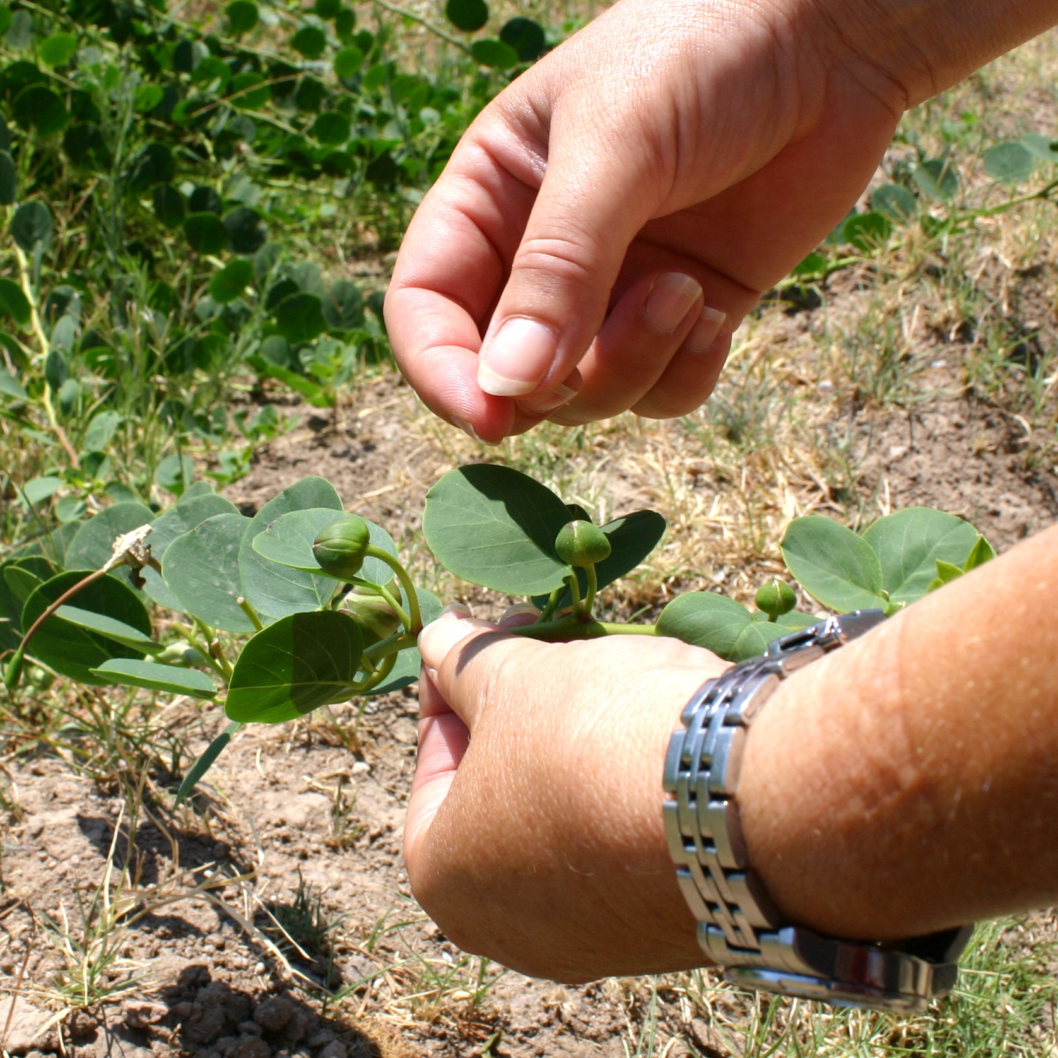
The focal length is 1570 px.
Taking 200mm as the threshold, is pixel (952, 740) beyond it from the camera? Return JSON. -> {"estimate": true}
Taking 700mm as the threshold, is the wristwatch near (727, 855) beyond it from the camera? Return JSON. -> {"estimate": false}
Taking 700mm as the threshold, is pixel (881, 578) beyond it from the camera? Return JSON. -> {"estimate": false}
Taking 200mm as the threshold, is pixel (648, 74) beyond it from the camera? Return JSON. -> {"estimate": true}
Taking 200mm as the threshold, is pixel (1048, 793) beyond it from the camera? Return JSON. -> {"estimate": true}
